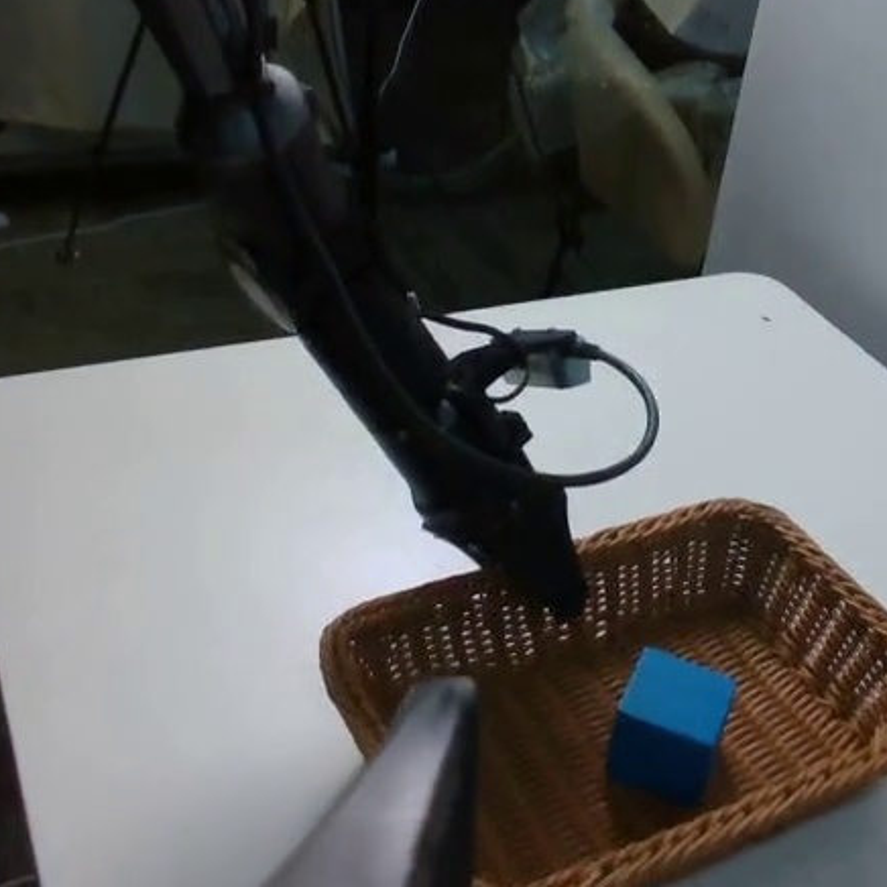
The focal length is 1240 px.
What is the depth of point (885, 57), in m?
1.04
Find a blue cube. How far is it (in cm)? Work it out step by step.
Location: (674, 713)
Edge pixels: (650, 790), (690, 662)
Size in pixels = √((690 - 650)² + (790 - 662)²) = 134 px
Physical size ≈ 6.7 cm
Depth = focal length × physical size / size in pixels = 1240 × 6.7 / 134 = 62.0 cm
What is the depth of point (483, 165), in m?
2.82
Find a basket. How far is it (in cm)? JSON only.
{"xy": [719, 582], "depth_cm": 75.8}
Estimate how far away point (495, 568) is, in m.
0.65
